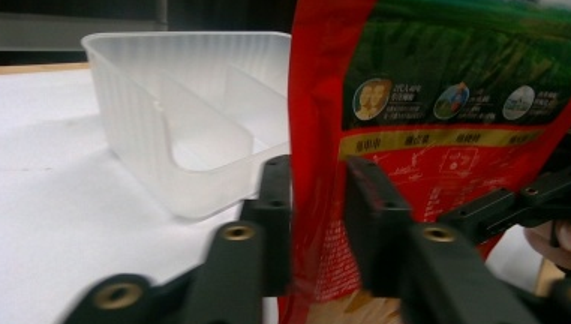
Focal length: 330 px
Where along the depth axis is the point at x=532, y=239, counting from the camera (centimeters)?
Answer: 21.6
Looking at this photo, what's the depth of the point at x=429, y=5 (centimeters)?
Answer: 9.9
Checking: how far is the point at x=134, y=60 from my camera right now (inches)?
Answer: 10.9
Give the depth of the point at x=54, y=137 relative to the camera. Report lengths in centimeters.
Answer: 28.3
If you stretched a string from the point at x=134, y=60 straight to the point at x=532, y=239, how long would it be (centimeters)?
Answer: 33.3
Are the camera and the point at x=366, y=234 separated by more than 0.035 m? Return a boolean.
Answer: true
